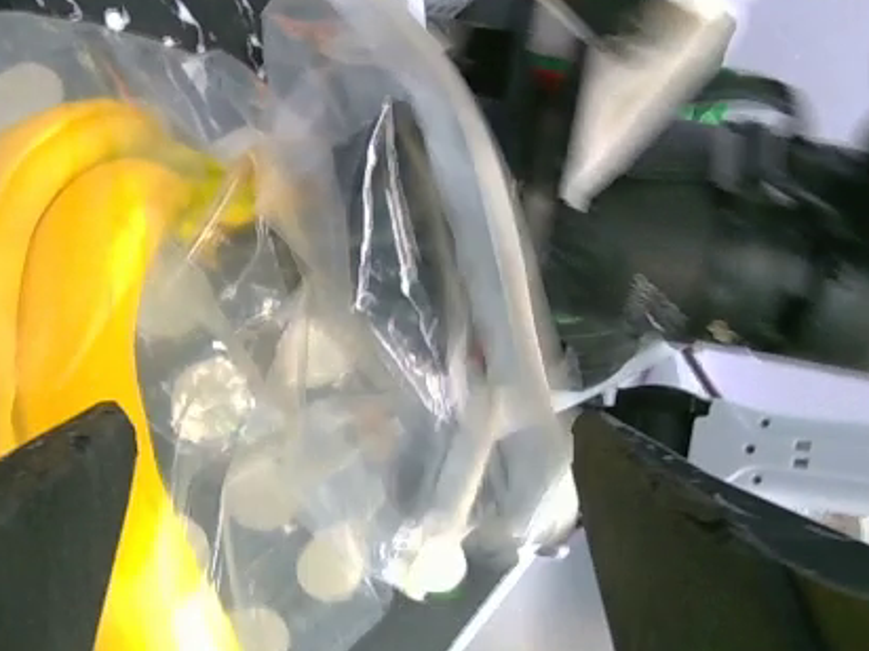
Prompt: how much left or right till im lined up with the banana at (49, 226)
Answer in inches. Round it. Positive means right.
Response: -3

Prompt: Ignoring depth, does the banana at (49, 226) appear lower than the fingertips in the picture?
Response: no

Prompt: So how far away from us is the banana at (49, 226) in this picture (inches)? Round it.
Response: 8

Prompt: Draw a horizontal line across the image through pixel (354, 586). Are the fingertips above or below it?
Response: above

